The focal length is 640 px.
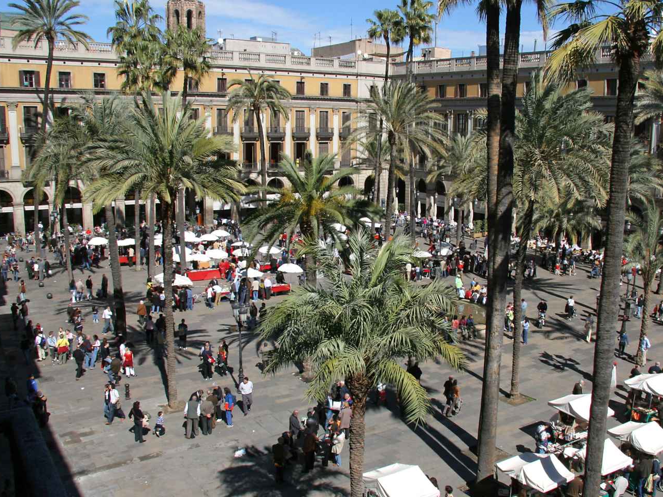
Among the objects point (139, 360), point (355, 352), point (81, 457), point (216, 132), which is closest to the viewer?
point (355, 352)

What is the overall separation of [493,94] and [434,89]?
1861 inches

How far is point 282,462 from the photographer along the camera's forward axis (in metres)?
16.0

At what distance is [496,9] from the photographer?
14.5 meters

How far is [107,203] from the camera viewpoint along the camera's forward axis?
2102 cm

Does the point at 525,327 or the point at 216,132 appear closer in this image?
the point at 525,327

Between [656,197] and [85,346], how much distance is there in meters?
35.9

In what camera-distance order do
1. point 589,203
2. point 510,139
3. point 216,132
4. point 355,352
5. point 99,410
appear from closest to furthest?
point 355,352, point 510,139, point 99,410, point 589,203, point 216,132

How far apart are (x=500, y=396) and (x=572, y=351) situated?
6.26 meters

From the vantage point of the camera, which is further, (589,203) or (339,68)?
(339,68)

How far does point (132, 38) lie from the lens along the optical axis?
4295 cm

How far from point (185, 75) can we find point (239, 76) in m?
16.0

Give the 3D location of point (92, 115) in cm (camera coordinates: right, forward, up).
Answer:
(-1124, 3096, 627)

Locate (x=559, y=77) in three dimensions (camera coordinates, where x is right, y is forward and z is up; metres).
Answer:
(4.12, 11.47, 3.10)

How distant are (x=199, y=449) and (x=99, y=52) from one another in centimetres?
4280

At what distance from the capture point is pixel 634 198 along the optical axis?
134 feet

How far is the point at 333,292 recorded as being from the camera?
1224 cm

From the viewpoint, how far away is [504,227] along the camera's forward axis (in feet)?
49.4

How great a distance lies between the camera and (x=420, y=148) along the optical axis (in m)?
36.8

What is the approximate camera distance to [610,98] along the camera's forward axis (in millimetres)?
44527

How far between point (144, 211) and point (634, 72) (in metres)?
49.4

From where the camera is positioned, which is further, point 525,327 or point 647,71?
point 647,71

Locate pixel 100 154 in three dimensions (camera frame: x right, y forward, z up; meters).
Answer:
(-7.02, 19.95, 2.86)
